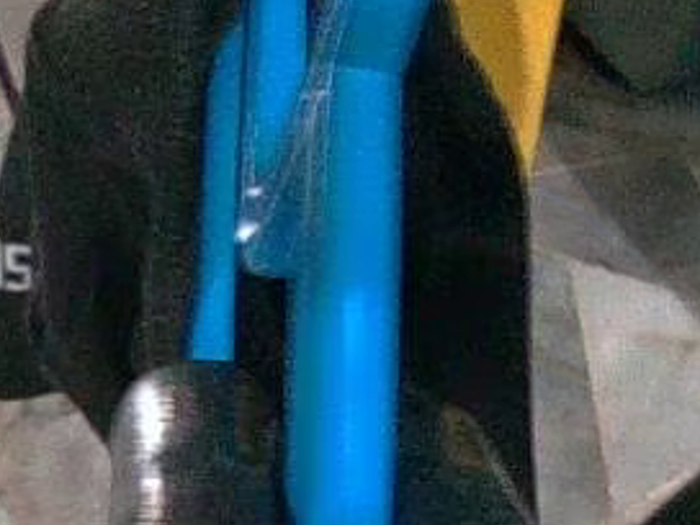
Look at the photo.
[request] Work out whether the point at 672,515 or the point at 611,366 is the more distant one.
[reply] the point at 611,366
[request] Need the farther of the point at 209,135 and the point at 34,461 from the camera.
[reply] the point at 34,461
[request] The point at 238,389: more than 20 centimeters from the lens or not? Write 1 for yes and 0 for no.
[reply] 0
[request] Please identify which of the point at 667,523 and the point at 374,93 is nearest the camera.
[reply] the point at 374,93
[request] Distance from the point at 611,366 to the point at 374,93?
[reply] 103.9 centimeters
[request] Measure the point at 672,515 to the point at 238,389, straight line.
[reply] 26.7 centimeters
